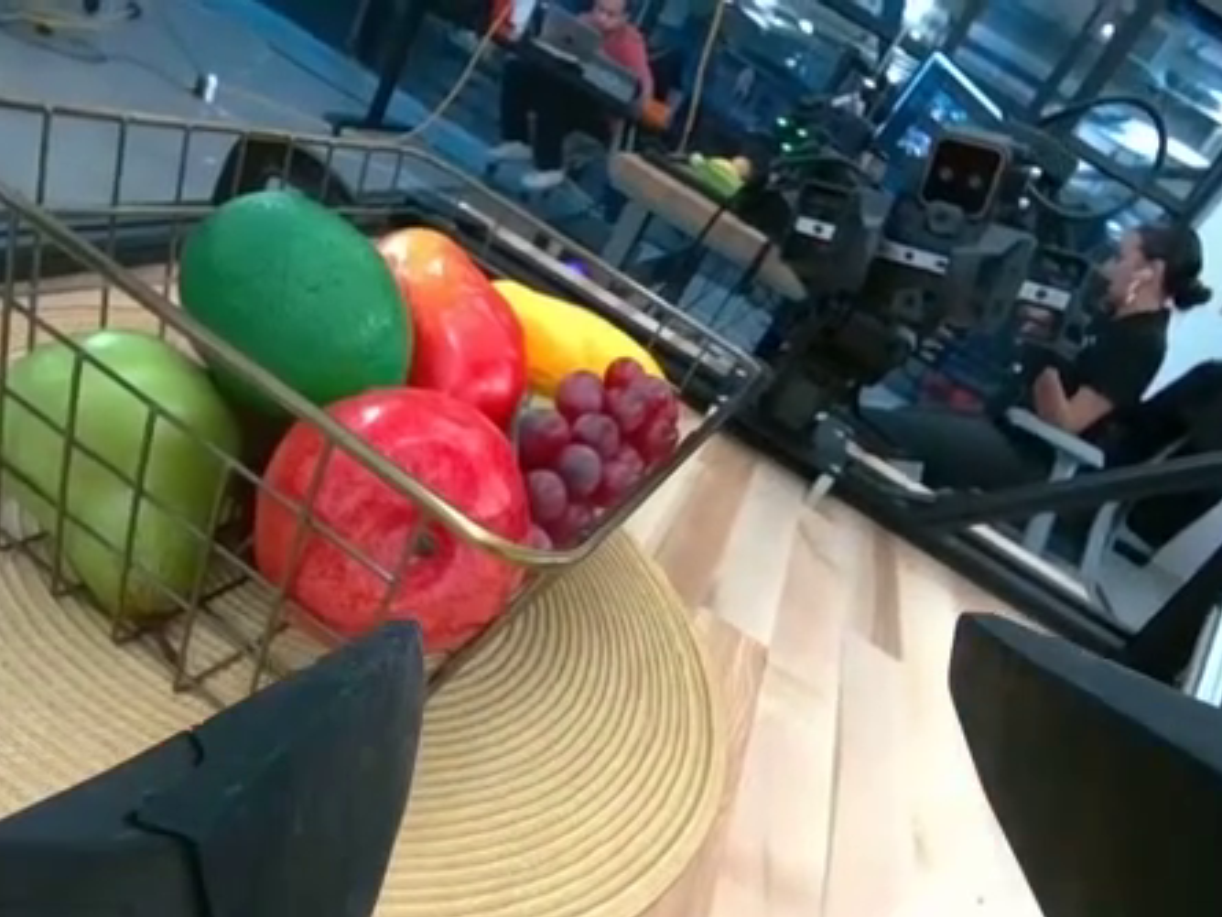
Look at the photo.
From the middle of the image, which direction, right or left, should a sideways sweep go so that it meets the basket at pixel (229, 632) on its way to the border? left
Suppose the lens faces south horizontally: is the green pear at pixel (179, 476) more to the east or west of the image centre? east
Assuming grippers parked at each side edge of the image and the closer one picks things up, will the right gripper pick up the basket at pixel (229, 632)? no
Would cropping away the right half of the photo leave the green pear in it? yes
